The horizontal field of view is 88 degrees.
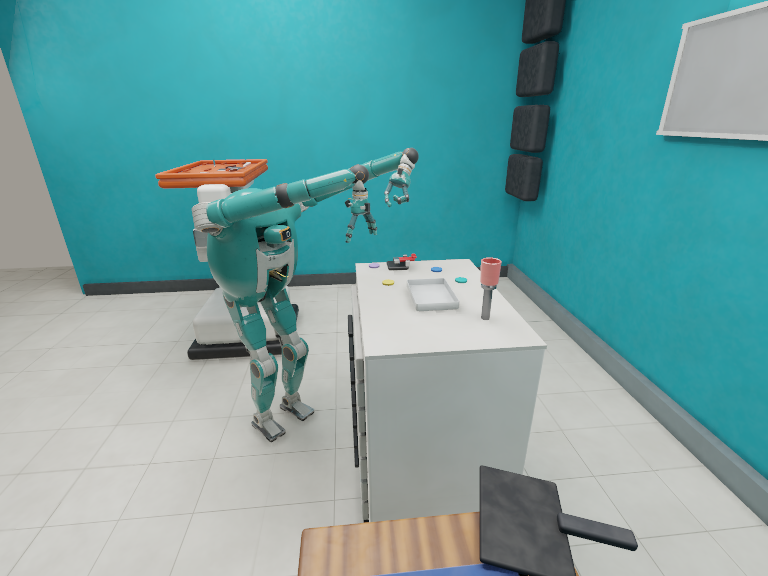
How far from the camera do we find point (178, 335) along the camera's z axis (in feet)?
10.166

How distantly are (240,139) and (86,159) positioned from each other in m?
1.305

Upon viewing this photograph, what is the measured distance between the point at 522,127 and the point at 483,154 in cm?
43.9

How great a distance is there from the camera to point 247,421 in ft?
7.257

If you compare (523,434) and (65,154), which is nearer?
(523,434)

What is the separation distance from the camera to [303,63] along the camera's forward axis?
10.733 feet

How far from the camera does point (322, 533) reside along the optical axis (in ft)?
2.755

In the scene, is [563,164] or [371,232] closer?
[371,232]

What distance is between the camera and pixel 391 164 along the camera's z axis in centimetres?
174.9

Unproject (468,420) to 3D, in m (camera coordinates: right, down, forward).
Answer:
(0.258, 0.404, 1.216)

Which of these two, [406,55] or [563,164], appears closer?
[563,164]

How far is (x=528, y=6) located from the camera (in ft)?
10.328

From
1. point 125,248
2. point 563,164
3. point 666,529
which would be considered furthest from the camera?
point 125,248

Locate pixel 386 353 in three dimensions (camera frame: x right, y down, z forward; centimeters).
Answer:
(0.7, 18.1, 110.2)

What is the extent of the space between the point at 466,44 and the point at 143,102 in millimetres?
2713

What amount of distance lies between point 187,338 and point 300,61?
7.867 feet

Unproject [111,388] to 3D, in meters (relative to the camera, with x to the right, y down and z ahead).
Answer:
(-1.705, 0.629, 2.493)

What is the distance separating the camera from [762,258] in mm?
1655

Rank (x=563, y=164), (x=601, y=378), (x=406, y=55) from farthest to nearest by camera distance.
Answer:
(x=406, y=55)
(x=563, y=164)
(x=601, y=378)

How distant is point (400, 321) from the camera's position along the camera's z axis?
1274 mm

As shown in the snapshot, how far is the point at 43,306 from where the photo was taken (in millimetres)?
3602

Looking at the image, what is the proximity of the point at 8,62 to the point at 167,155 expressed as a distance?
1.243 metres

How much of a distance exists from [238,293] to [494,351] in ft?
3.844
